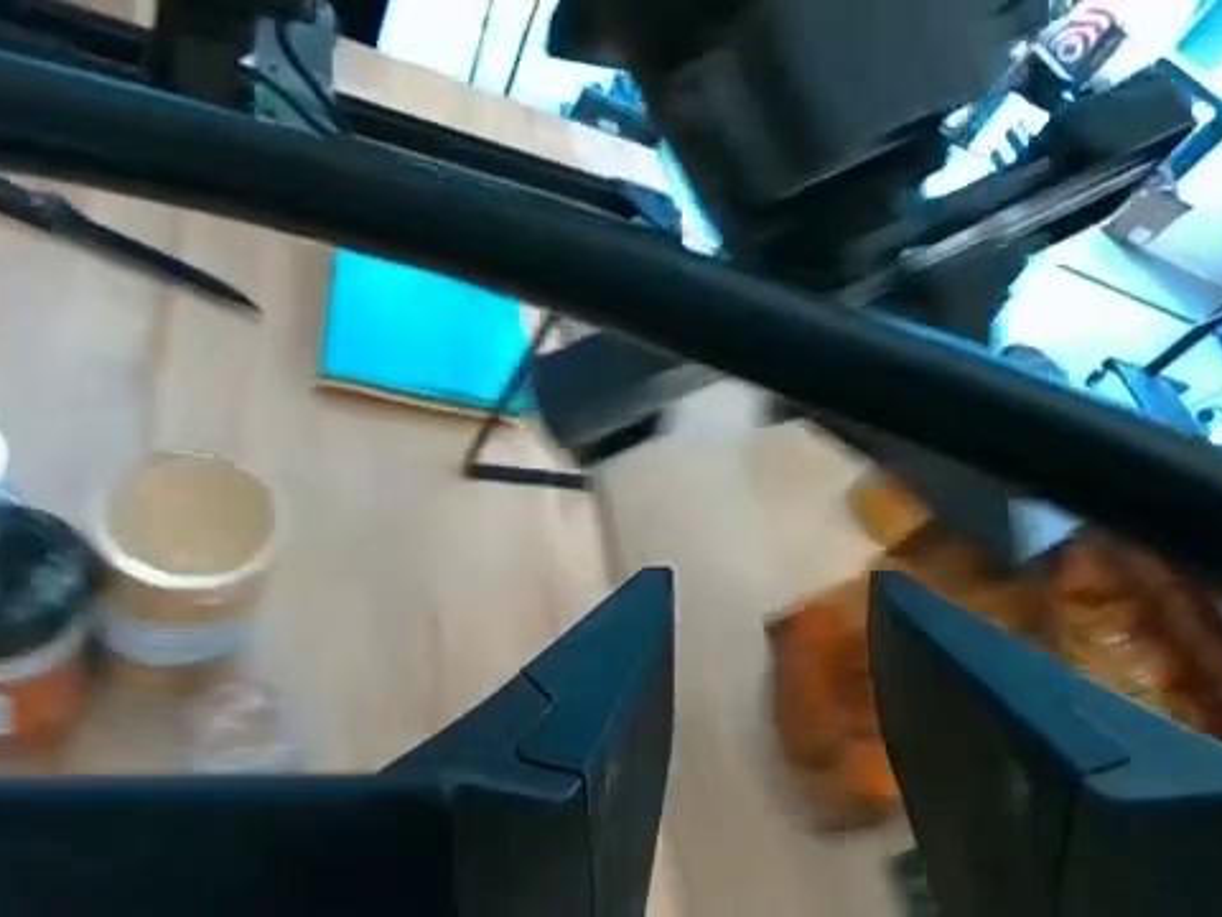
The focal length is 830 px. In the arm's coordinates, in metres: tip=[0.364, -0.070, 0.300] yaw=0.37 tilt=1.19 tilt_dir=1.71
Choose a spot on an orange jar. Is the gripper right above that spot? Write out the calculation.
Orange jar: pixel (1, 571)
Going straight down, the gripper lands: below the picture
Offset right in the picture ≈ -0.139 m
Offset up in the picture ≈ 0.085 m
Picture right, in the arm's axes = (cos(yaw), sin(yaw)) = (cos(0.37), sin(0.37)) = (0.932, 0.362)
Picture up, in the arm's axes = (-sin(yaw), cos(yaw)) = (-0.362, 0.932)
Move = offset right × picture right + offset up × picture up = -0.139 × (0.932, 0.362) + 0.085 × (-0.362, 0.932) = (-0.160, 0.029) m
Goal = tip + move = (0.364, -0.070) + (-0.160, 0.029) = (0.204, -0.041) m
Distance to move = √((-0.160)² + 0.029²) = 0.163 m
Lined up (within 0.02 m)? 0.163 ≥ 0.02, so no
